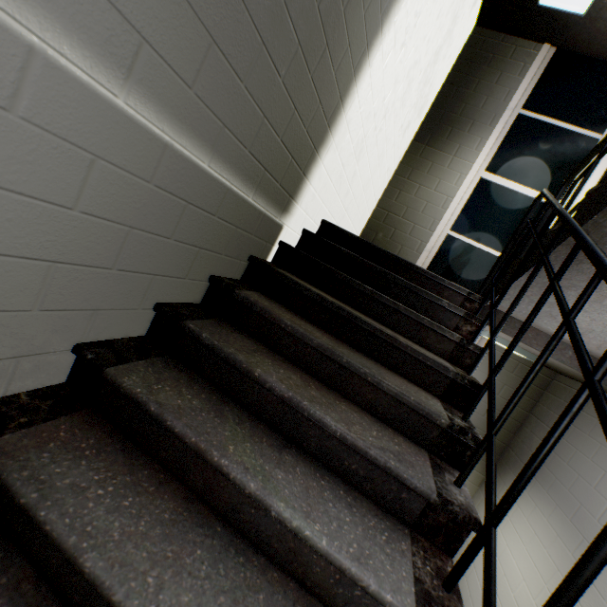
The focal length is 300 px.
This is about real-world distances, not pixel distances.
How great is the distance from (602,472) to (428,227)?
3041mm

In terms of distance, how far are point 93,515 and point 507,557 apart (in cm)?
378

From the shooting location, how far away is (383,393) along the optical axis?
1.41 meters

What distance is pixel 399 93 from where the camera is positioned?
9.21ft

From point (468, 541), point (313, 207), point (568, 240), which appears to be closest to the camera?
point (568, 240)

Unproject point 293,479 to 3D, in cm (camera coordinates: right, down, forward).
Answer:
(-3, 59, 102)

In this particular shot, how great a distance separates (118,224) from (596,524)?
12.0 feet

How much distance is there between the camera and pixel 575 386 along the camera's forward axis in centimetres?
331

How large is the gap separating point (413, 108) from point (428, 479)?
12.6ft

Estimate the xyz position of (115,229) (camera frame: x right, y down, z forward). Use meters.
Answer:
(-0.63, -0.25, 1.02)

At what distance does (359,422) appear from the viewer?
50.0 inches

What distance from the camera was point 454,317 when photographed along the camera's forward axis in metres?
2.14

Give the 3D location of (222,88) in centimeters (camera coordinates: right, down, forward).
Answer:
(-29, -78, 110)

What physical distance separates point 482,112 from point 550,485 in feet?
14.4

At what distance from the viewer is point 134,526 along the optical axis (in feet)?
2.66

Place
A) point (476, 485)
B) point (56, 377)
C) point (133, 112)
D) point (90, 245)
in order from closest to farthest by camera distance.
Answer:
point (133, 112) < point (90, 245) < point (56, 377) < point (476, 485)

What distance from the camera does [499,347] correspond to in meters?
3.91

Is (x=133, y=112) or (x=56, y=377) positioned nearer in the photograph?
(x=133, y=112)

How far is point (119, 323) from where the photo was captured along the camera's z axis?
4.10 ft

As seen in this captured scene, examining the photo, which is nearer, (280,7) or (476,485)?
(280,7)

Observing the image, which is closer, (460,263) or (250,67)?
(250,67)

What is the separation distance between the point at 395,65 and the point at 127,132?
239 centimetres

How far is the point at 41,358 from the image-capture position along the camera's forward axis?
102 cm
